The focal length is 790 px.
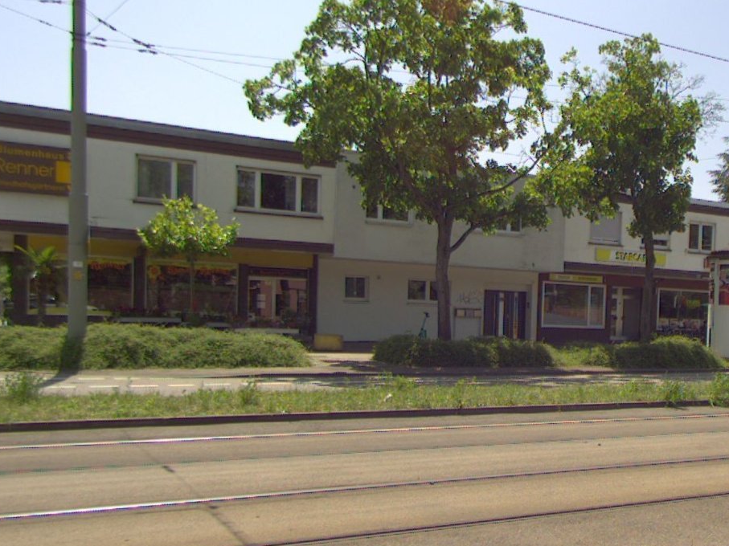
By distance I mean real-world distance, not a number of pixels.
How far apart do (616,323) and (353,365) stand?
21.4 meters

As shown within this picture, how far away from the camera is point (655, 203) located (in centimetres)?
2478

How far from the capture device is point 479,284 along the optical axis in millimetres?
33777

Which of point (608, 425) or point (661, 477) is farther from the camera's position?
point (608, 425)

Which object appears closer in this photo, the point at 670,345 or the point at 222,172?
the point at 670,345

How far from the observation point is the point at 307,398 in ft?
37.3

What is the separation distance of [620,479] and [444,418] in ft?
13.0

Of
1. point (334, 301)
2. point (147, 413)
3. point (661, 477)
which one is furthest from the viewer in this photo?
point (334, 301)

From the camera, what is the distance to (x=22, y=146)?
26108mm

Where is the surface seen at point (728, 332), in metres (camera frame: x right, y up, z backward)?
(13.43, -2.04, -27.55)

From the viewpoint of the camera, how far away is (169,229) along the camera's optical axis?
2497cm

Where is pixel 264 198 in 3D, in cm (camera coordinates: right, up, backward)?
(-414, 299, -3555)

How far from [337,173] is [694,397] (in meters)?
18.3

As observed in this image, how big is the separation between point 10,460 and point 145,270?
21.8 metres

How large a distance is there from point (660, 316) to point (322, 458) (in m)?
33.1

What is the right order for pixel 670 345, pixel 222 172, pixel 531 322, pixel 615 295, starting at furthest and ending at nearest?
pixel 615 295, pixel 531 322, pixel 222 172, pixel 670 345

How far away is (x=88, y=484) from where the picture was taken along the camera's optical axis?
6.91 meters

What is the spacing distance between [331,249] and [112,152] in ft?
24.9

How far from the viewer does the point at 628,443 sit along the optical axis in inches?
355

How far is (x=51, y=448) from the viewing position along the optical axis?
8.61 m

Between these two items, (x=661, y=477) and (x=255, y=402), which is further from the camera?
(x=255, y=402)

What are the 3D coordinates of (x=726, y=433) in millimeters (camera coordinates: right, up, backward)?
(4807, -2033, -9816)

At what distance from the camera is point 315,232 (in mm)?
29378
